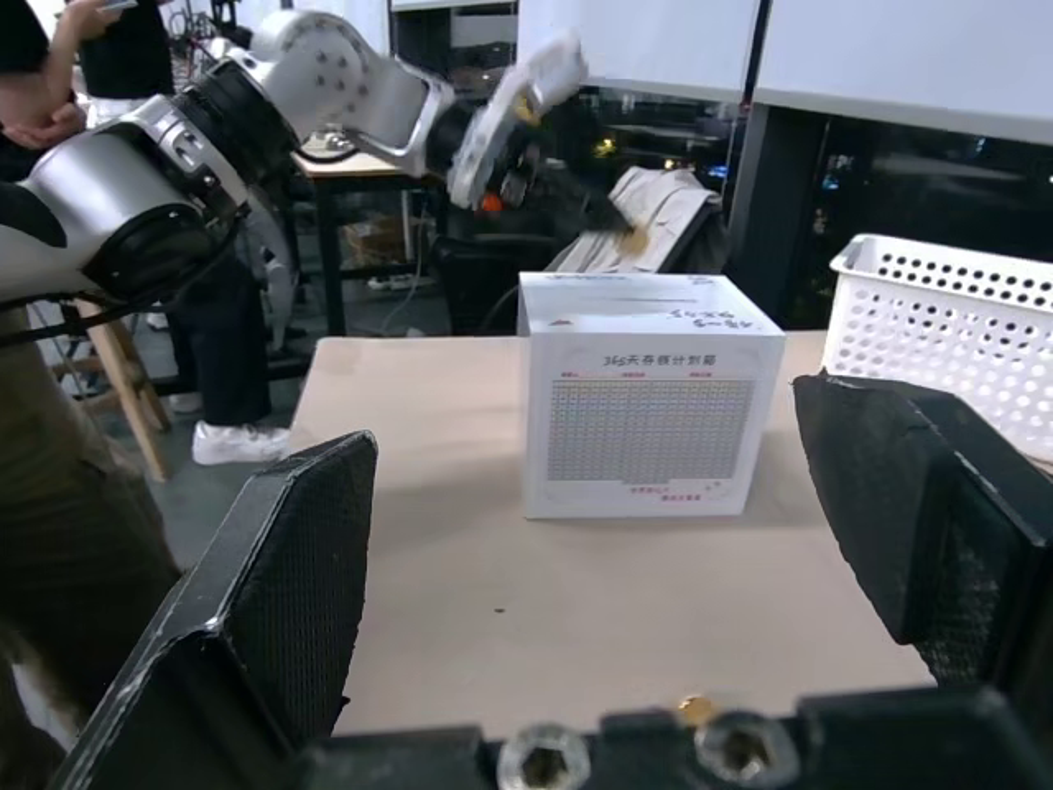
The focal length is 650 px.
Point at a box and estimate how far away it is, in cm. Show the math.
Position in the image: (649, 377)
Edge pixels: (525, 395), (770, 395)
Apparent size = 770 - 525 = 245 px
True size ≈ 15.6 cm
Depth = focal length · true size / apparent size = 650 · 15.6 / 245 = 41.4 cm
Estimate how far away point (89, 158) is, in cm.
31.5
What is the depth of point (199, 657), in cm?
5.8
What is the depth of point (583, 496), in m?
0.45
